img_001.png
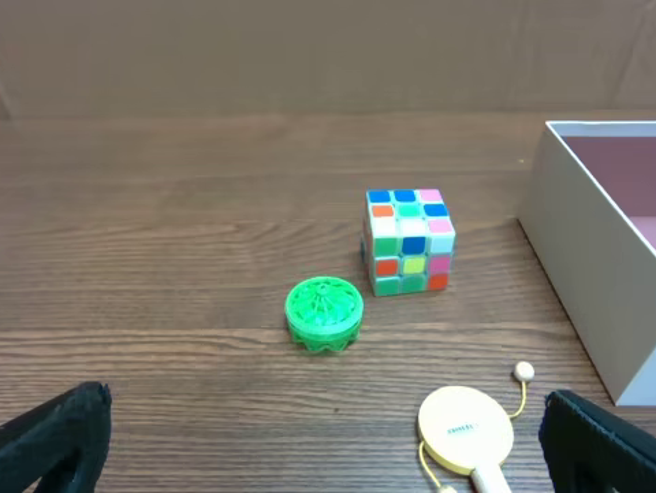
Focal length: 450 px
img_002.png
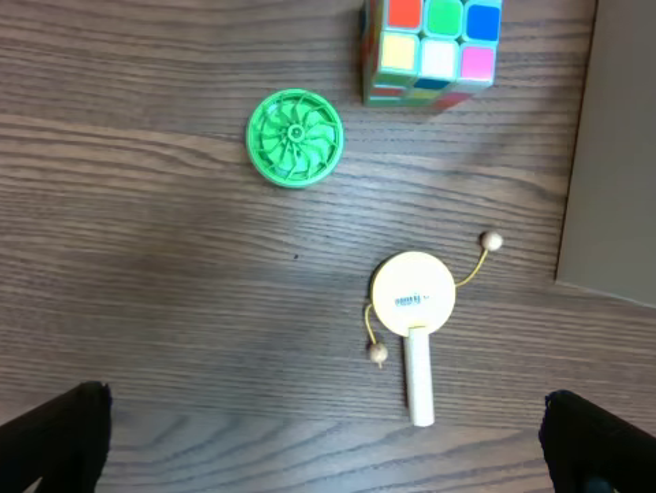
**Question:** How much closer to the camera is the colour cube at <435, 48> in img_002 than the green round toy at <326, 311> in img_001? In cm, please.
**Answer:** 8.8 centimetres

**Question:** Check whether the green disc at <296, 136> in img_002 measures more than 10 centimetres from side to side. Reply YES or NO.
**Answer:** NO

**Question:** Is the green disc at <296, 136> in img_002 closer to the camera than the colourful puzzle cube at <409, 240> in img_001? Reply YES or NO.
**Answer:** YES

